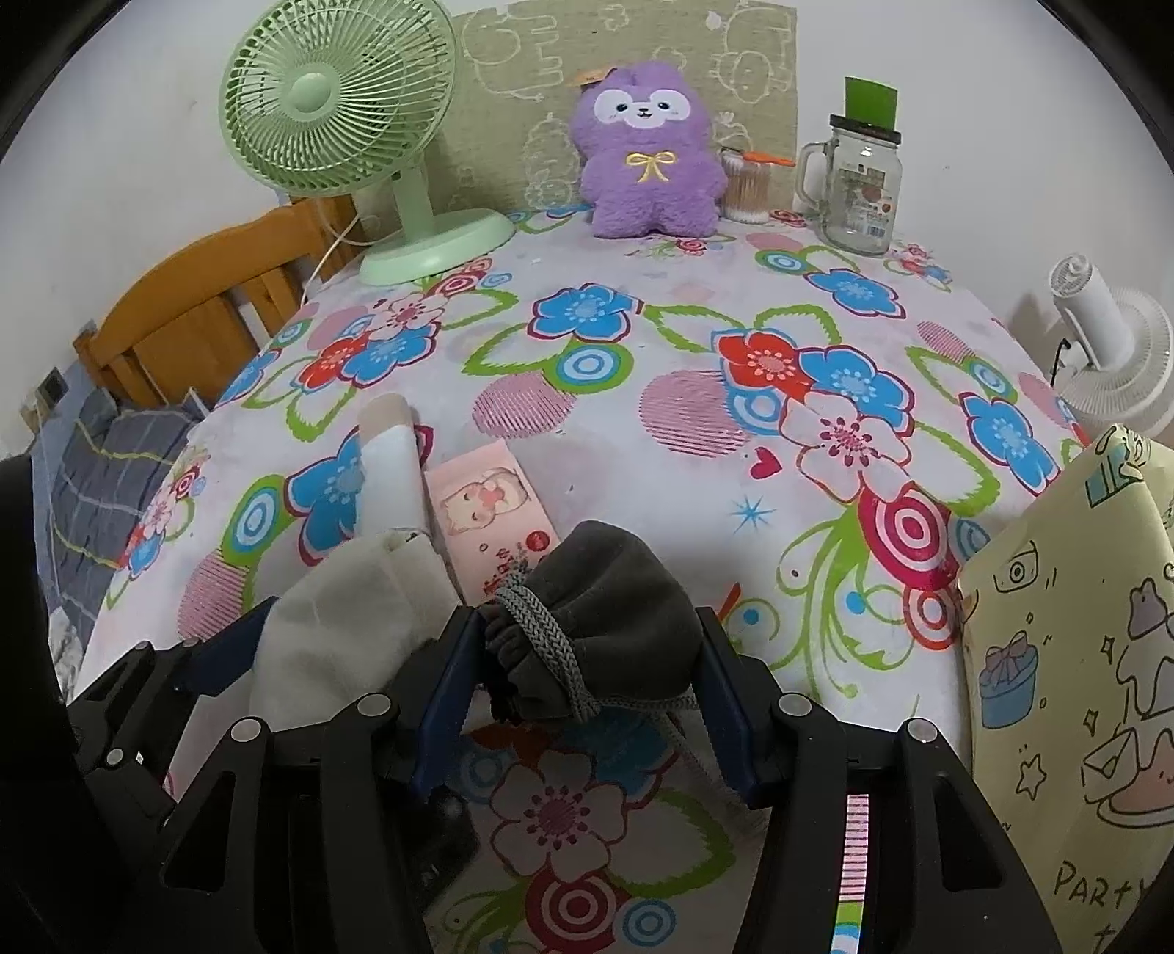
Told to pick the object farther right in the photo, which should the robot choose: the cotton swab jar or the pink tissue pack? the cotton swab jar
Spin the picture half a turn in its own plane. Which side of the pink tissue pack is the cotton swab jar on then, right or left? left
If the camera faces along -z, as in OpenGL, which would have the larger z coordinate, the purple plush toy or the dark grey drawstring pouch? the dark grey drawstring pouch
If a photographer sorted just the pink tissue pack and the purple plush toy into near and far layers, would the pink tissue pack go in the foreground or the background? the foreground
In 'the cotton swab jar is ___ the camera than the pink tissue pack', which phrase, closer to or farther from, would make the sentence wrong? closer to
